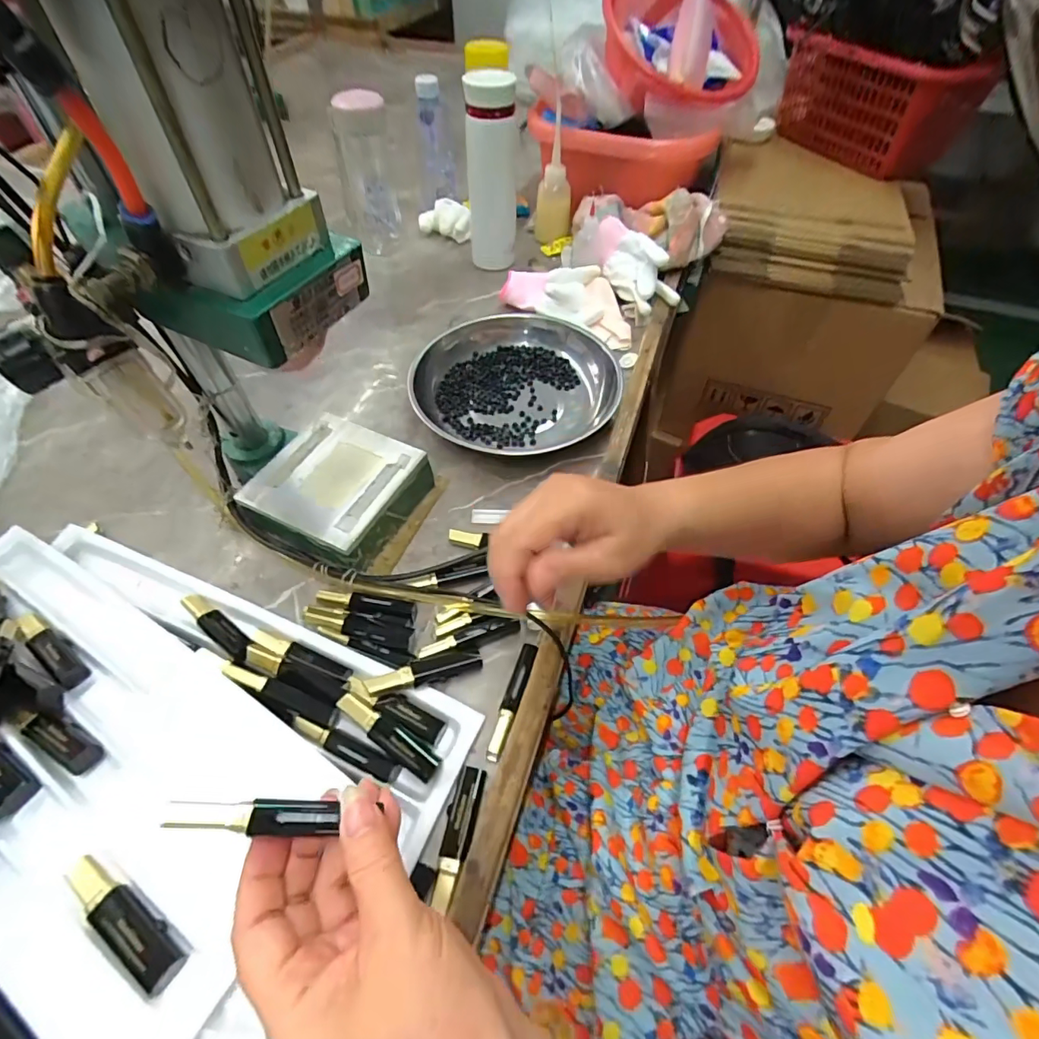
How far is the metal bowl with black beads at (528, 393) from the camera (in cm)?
55.7
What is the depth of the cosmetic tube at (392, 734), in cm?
35.3
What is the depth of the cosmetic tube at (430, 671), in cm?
38.3
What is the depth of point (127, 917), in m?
0.254
